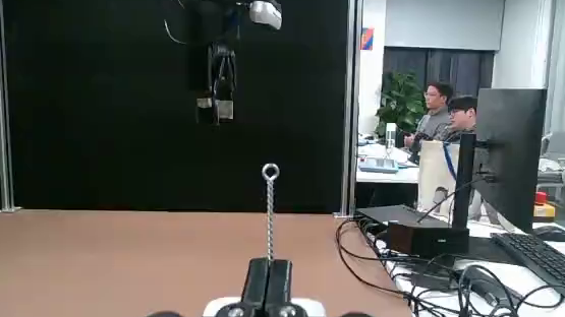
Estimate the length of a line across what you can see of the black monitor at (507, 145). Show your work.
Physical size ≈ 31.5 cm
Endpoints: (500, 214), (513, 89)
Size in the image = √((513 − 500)² + (214 − 89)²) = 126 px
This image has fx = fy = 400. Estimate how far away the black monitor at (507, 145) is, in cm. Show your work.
Distance from the camera = focal length × physical size / size in the image = 400 × 31.5 / 126 = 100.0 cm
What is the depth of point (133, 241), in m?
1.074
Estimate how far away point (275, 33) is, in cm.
126.5
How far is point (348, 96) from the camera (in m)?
1.304
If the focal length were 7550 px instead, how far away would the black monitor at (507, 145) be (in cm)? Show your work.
Distance from the camera = focal length × physical size / size in the image = 7550 × 31.5 / 126 = 1887.5 cm
